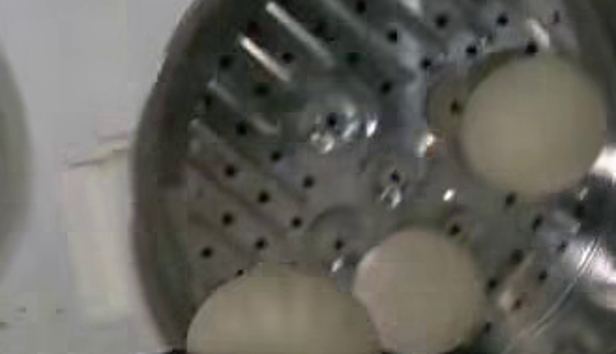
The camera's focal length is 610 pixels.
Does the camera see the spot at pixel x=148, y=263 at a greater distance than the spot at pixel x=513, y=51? No
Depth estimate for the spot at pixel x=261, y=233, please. 36.0 centimeters
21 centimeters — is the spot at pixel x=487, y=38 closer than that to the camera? No
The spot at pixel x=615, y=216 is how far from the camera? 38.2 centimeters
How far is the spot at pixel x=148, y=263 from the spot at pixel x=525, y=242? 23.2 centimeters
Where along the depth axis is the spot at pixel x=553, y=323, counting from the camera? 37.7 centimeters
